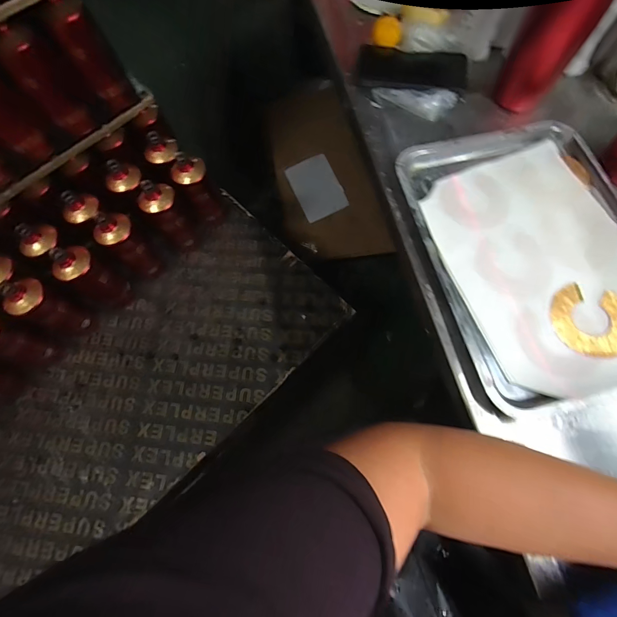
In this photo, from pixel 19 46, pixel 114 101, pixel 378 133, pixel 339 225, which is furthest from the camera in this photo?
pixel 339 225

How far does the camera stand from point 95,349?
0.769 m

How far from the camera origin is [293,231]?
1096 millimetres

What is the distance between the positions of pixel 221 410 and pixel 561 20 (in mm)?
807

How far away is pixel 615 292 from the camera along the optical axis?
0.369m

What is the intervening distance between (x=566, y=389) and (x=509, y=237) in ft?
0.594

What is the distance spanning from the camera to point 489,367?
340mm

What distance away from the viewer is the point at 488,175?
0.417 metres

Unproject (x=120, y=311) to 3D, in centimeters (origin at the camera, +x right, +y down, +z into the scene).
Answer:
(-44.4, 0.7, 78.4)

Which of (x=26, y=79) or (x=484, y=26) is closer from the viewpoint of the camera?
(x=484, y=26)

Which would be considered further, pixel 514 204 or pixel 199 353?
pixel 199 353

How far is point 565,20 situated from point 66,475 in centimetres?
111.3

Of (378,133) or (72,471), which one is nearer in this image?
(378,133)

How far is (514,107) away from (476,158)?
141 millimetres

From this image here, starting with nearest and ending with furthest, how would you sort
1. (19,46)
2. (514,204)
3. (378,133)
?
(514,204)
(378,133)
(19,46)

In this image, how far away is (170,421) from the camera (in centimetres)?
70.4

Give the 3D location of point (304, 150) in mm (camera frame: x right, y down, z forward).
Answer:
(-13, -530, 1099)

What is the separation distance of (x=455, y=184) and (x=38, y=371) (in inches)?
35.63

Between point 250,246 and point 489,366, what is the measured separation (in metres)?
0.628

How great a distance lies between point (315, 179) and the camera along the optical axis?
107.7 centimetres

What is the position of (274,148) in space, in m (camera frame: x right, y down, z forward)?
(-0.117, -0.545, 1.111)

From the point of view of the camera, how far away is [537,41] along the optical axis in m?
0.413

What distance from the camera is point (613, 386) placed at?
1.056 feet
